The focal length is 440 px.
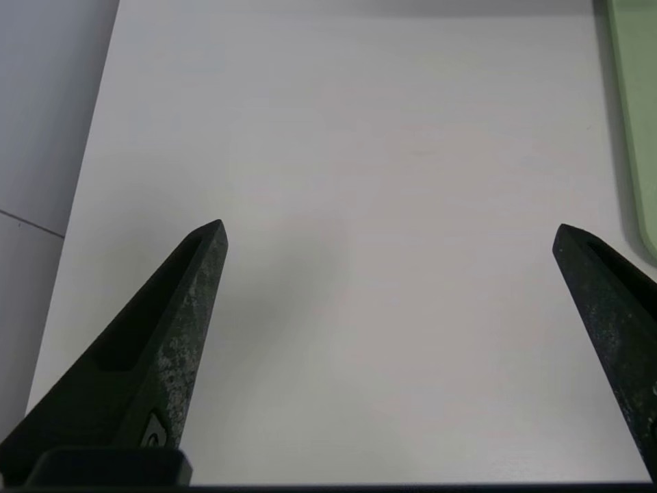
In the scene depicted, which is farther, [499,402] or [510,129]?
[510,129]

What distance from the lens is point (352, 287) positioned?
12.24 inches

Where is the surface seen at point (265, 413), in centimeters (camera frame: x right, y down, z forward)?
(-4.1, 11.1, 29.4)

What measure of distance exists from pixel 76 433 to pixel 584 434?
0.296 m

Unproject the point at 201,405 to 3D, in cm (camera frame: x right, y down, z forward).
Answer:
(-8.5, 10.7, 30.0)

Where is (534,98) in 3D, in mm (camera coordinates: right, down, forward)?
(162, -116, 335)

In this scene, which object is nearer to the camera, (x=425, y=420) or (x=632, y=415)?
(x=632, y=415)

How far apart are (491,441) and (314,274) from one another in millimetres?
160

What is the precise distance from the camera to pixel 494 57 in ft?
1.147

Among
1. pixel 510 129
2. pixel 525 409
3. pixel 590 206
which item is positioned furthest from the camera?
pixel 510 129

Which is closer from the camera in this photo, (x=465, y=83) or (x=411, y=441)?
(x=411, y=441)

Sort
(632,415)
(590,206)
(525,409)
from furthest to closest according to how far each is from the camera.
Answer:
1. (590,206)
2. (525,409)
3. (632,415)

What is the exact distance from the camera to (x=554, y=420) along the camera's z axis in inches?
10.62

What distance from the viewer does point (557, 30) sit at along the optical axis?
350 millimetres

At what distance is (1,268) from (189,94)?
0.197m

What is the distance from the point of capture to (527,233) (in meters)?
0.306

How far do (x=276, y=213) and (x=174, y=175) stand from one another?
0.089m

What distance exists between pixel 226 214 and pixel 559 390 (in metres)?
0.262

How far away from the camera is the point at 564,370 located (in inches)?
10.92

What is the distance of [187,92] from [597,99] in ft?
1.078

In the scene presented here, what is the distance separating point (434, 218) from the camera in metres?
0.318

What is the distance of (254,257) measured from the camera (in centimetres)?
32.6

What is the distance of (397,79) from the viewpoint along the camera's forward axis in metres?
0.355
